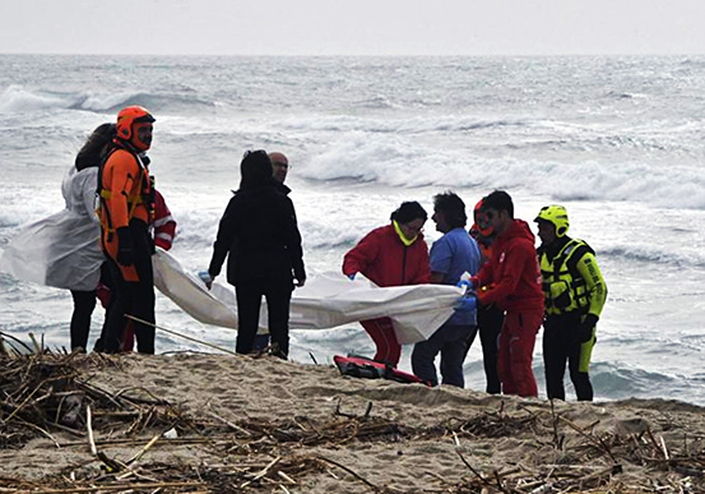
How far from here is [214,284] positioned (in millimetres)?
18109

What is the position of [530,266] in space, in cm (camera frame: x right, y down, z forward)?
(114, 12, 1588)

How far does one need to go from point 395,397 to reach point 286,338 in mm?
3276

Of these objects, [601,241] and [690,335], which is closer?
[690,335]

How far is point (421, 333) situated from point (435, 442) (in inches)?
236

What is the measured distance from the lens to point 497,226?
1587 centimetres

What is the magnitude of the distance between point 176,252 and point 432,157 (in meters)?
28.3

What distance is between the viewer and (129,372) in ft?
46.8

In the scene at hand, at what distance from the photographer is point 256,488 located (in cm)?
923

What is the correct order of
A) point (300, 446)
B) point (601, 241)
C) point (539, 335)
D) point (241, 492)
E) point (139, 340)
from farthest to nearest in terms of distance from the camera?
point (601, 241) → point (539, 335) → point (139, 340) → point (300, 446) → point (241, 492)

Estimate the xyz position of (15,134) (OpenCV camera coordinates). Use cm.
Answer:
(-1021, -340, 7550)

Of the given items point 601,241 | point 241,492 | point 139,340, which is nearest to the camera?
point 241,492

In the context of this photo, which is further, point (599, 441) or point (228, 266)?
point (228, 266)

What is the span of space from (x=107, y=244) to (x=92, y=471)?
6.31m

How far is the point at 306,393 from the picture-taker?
1368 cm

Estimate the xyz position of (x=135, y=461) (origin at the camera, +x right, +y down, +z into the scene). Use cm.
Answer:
(-85, 84, 972)

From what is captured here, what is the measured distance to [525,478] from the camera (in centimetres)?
921

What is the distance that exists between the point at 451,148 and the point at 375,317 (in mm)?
56422

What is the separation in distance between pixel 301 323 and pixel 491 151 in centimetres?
5384

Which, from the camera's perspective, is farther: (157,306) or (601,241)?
(601,241)

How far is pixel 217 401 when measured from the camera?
42.2 ft

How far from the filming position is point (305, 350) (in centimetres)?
2452

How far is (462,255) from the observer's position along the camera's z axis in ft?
57.2
